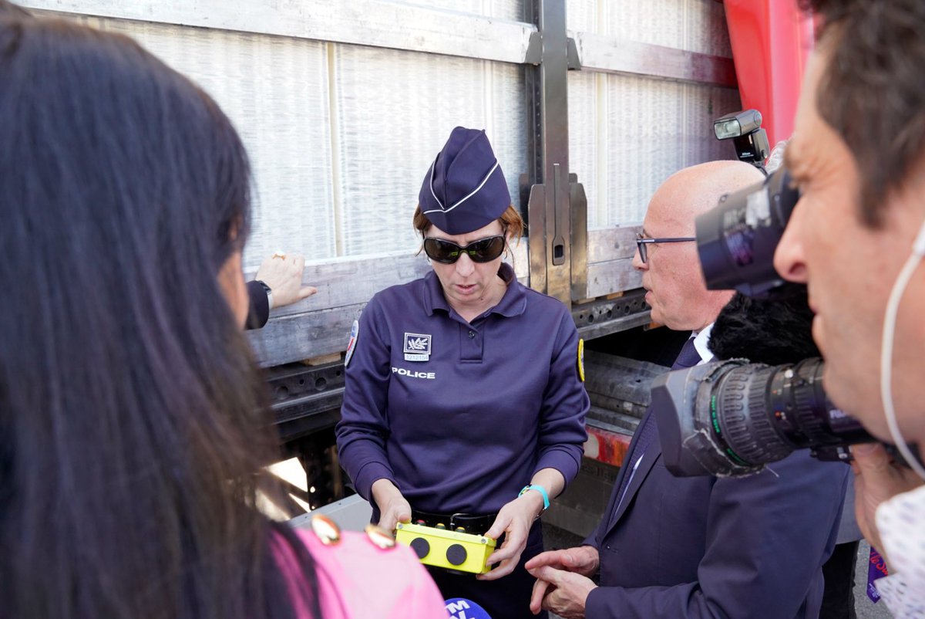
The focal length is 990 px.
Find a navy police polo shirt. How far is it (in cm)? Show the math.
Location: (461, 397)
Endpoints: (341, 421), (577, 374)
Size in the image = sqrt((577 - 341)^2 + (421 - 374)^2) = 241 px
Real size ≈ 43.1 cm
Depth = focal length * real size / size in the image = 990 * 43.1 / 241 = 177.0 cm
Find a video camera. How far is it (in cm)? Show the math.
Location: (744, 390)
Endpoints: (744, 474), (749, 187)
Size in the image = sqrt((749 - 744)^2 + (474 - 187)^2) = 287 px
Real size ≈ 31.7 cm
Depth = focal length * real size / size in the image = 990 * 31.7 / 287 = 109.3 cm
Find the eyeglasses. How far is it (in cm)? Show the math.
Location: (457, 250)
Endpoints: (424, 251), (503, 248)
Size in the image = sqrt((503 - 424)^2 + (251 - 248)^2) = 79 px
Real size ≈ 14.3 cm
Depth = focal length * real size / size in the image = 990 * 14.3 / 79 = 179.2 cm
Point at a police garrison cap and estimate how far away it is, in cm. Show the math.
Location: (464, 184)
Endpoints: (454, 234), (475, 129)
Size in the image = sqrt((475 - 454)^2 + (234 - 129)^2) = 107 px
Real size ≈ 19.0 cm
Depth = focal length * real size / size in the image = 990 * 19.0 / 107 = 175.8 cm
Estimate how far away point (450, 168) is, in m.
1.756
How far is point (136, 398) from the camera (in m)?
0.896
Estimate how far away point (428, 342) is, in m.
1.780
